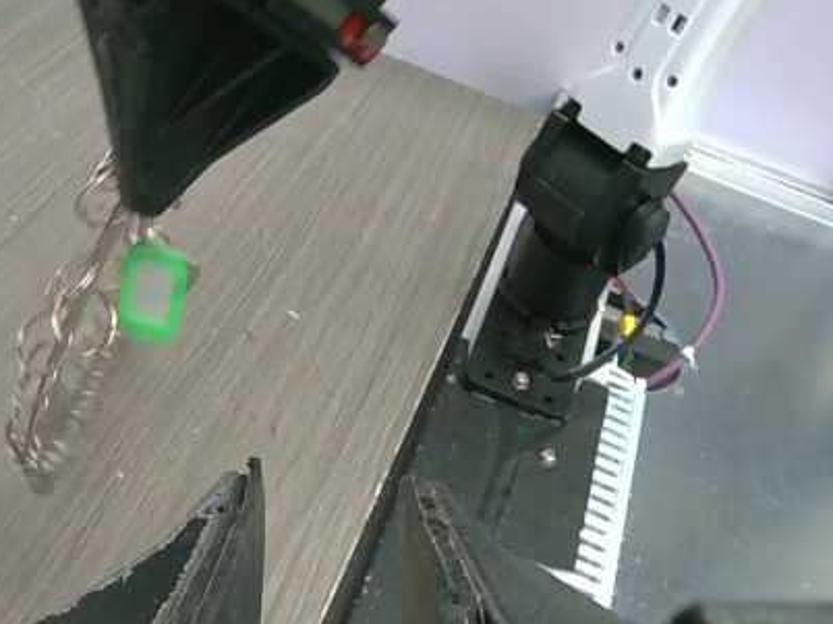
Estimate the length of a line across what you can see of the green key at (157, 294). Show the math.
True size: about 2.2 cm
Edges: (120, 283), (184, 302)
Size in pixels = sqrt((184 - 120)^2 + (302 - 283)^2) = 67 px
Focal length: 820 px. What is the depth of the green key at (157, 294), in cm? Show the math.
Distance = focal length * true size / size in pixels = 820 * 2.2 / 67 = 26.9 cm
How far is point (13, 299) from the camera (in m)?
0.48
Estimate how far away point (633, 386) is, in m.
0.54
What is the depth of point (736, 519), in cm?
48.6
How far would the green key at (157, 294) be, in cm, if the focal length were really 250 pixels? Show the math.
Distance = focal length * true size / size in pixels = 250 * 2.2 / 67 = 8.2 cm
